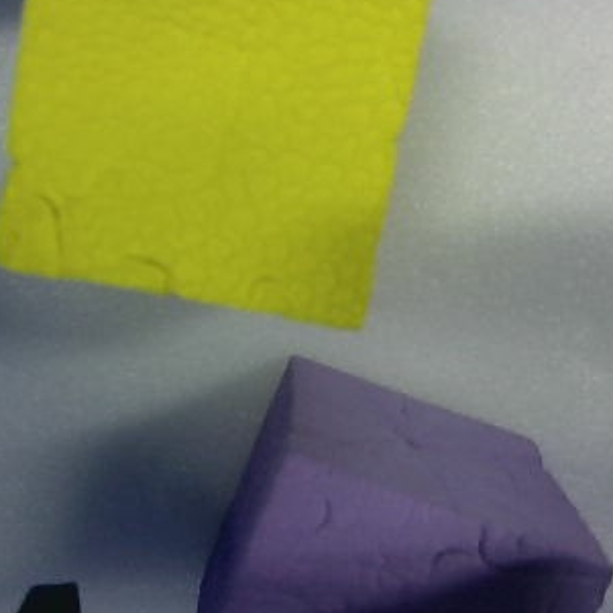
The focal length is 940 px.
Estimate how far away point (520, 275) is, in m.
0.211
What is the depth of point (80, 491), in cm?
21.6
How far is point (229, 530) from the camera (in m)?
0.200
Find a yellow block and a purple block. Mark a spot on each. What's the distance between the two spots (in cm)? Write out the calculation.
Yellow block: pixel (212, 110), depth ≈ 14.3 cm
Purple block: pixel (406, 571), depth ≈ 15.7 cm
Gap in the image plane ≈ 8.1 cm
Depth gap = 15.7 - 14.3 = 1.4 cm
Distance = √(gap in the image plane² + depth gap²) = √(8.1² + 1.4²) = 8.2 cm
